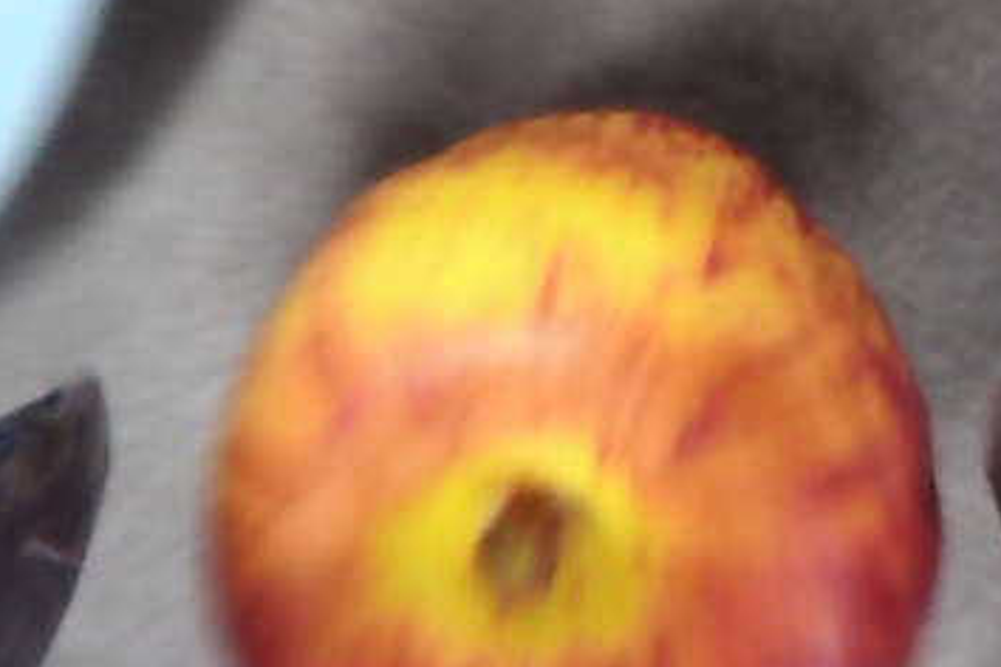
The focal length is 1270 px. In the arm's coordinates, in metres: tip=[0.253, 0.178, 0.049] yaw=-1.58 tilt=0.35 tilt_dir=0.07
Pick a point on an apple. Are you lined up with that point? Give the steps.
Apple: at (575, 456)
Going straight down, the gripper lands at: (555, 414)
Error right in the image ≈ 0.002 m
Error up in the image ≈ 0.003 m
Image right, in the arm's axes = (cos(yaw), sin(yaw)) = (cos(-1.58), sin(-1.58)) = (-0.009, -1.000)
Image up, in the arm's axes = (-sin(yaw), cos(yaw)) = (1.000, -0.009)
Move = error right × image right + error up × image up = 0.002 × (-0.009, -1.000) + 0.003 × (1.000, -0.009) = (0.003, -0.002) m
Target = tip + move = (0.253, 0.178) + (0.003, -0.002) = (0.256, 0.176) m
Distance to move = √(0.003² + (-0.002)²) = 0.004 m
Lined up (within 0.02 m)? 0.004 < 0.02, so yes
